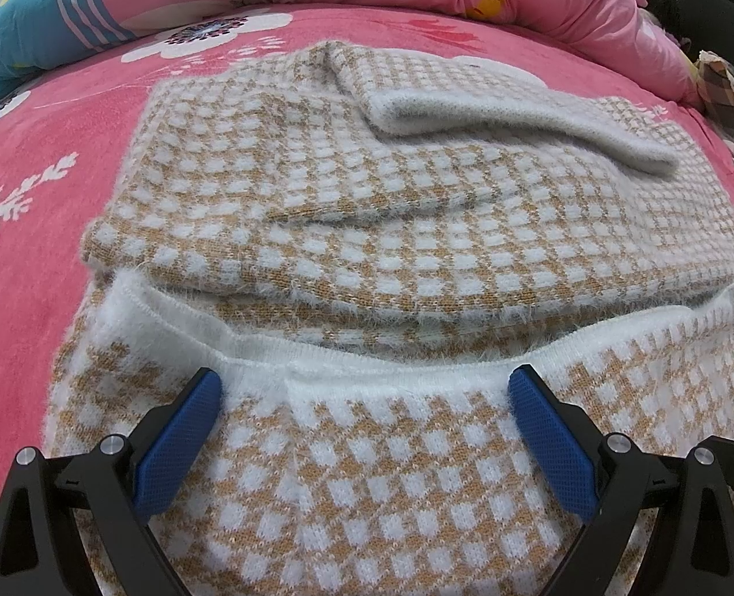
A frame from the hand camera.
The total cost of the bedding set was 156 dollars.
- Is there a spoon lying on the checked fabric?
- No, there is not.
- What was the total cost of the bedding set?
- 156 dollars
- Less than 80 millimeters from the camera: is that where the fuzzy tan-and-white checked sweater at pixel (420, 229) is? Format: JSON
- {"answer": false}
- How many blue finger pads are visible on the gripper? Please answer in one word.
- Two
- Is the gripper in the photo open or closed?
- It is open.
- The fuzzy tan-and-white checked sweater at pixel (420, 229) is how far from the spot at (460, 473) in millimeters? Format: JSON
- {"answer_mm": 87}
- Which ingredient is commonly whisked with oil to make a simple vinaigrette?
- Vinegar
